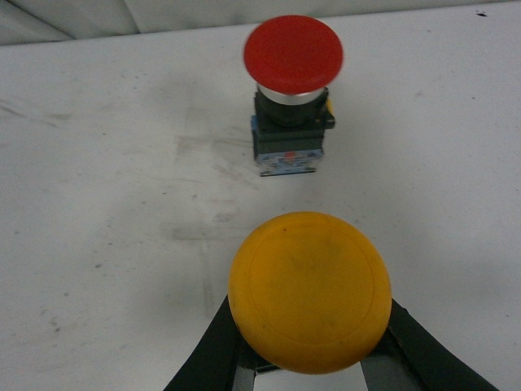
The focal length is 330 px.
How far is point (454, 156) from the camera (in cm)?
18.4
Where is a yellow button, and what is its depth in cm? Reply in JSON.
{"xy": [310, 287], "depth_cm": 7.0}
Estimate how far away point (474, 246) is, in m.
0.16
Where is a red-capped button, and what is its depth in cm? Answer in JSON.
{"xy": [294, 54], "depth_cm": 11.7}
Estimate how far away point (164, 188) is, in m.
0.18
